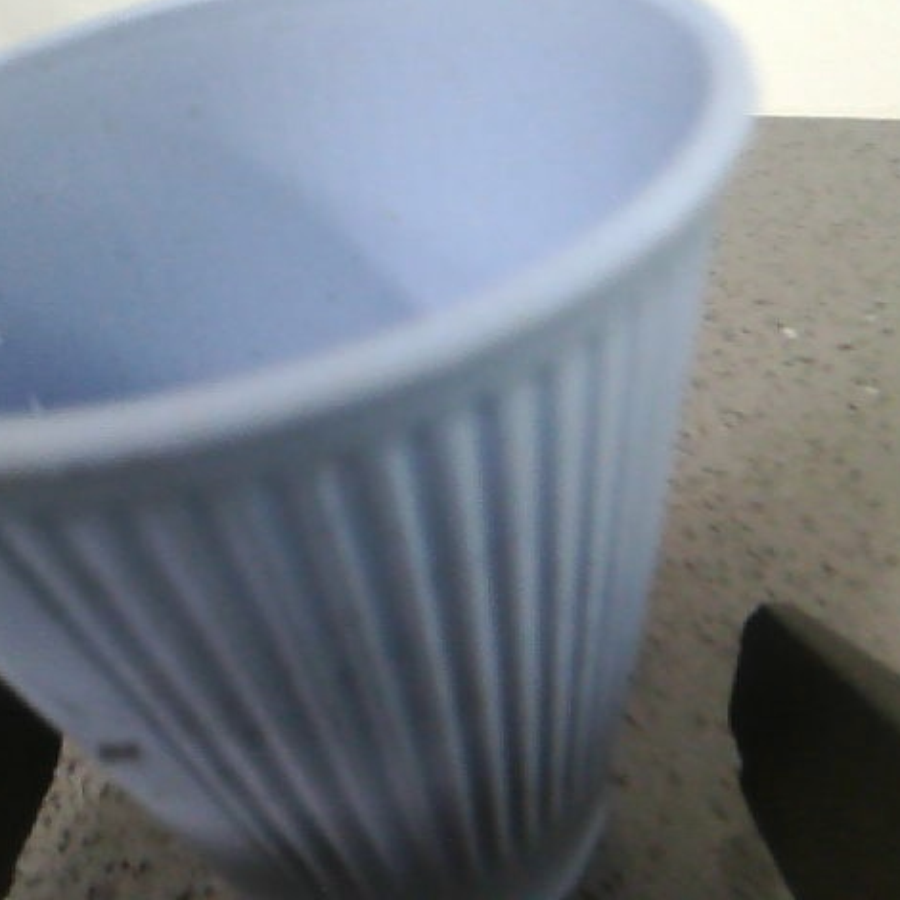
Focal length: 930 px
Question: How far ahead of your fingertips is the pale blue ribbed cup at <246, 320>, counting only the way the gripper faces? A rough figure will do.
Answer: 2cm

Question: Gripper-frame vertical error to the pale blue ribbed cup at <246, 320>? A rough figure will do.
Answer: 4cm up

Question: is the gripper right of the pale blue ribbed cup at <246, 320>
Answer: Yes

